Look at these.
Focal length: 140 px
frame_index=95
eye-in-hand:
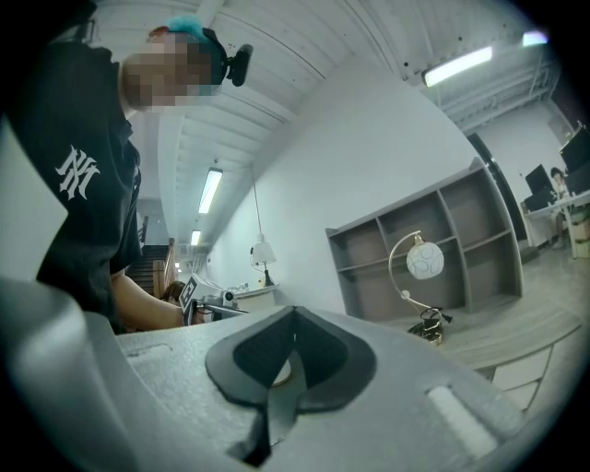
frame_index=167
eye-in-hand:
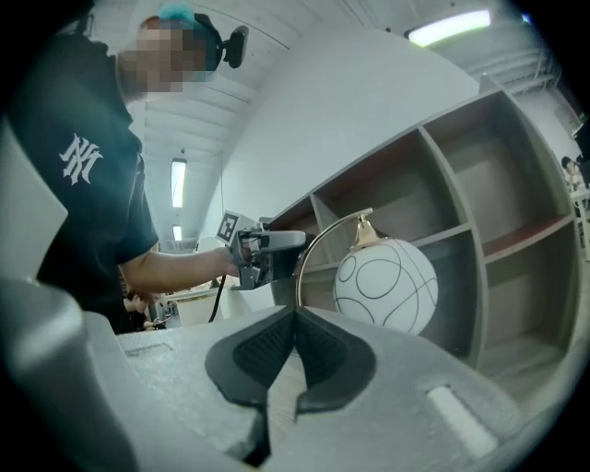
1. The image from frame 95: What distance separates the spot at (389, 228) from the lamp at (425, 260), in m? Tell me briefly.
It's about 0.37 m.
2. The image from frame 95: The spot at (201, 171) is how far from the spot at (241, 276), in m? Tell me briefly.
Straight line: 1.83 m.
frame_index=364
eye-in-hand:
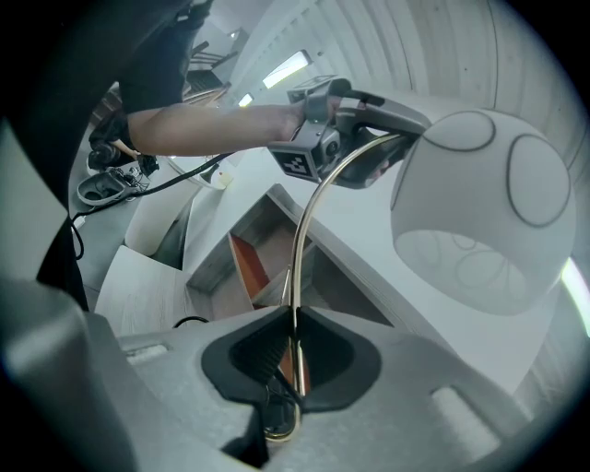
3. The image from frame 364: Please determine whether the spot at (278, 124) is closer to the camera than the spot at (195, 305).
Yep
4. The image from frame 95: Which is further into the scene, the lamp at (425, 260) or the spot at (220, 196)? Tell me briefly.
It would be the spot at (220, 196).
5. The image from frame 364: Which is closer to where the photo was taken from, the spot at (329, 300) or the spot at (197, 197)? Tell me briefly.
That's the spot at (329, 300).
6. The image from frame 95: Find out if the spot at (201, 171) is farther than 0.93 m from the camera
Yep
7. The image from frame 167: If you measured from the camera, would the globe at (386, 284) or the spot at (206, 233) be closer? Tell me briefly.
It's the globe at (386, 284).
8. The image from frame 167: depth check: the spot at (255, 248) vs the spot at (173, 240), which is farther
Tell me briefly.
That's the spot at (173, 240).
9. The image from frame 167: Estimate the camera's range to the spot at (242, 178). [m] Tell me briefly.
Roughly 1.10 m.
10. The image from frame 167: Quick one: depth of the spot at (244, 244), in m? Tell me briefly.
About 0.25 m.
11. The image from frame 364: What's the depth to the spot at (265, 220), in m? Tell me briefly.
It's about 0.56 m away.
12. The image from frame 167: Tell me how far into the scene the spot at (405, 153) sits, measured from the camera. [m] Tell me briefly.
The depth is 0.26 m.
